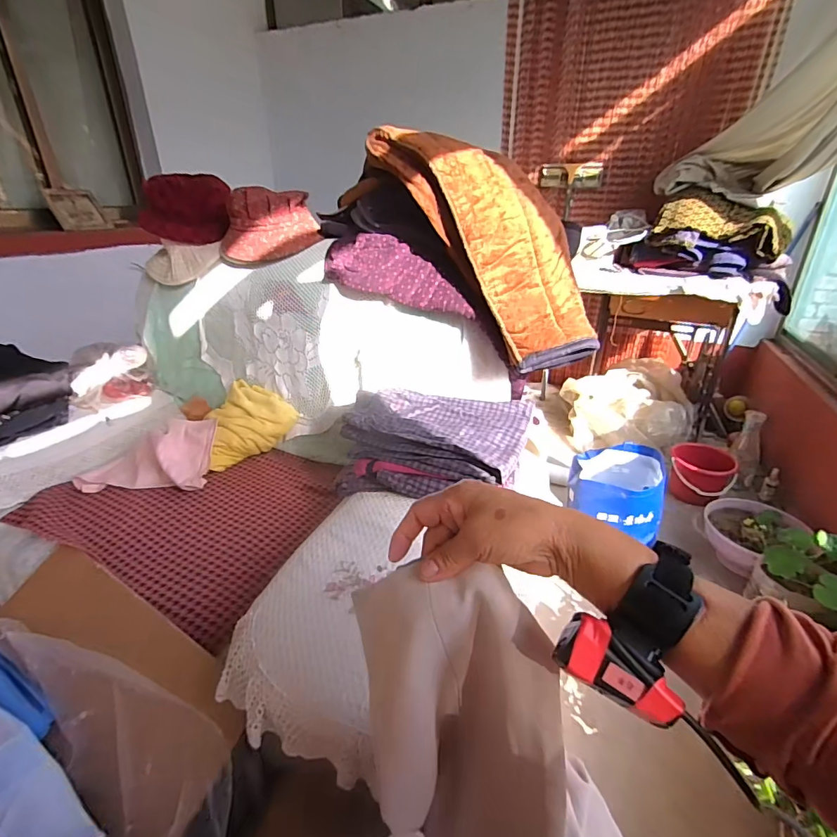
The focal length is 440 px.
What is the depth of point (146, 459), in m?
0.917
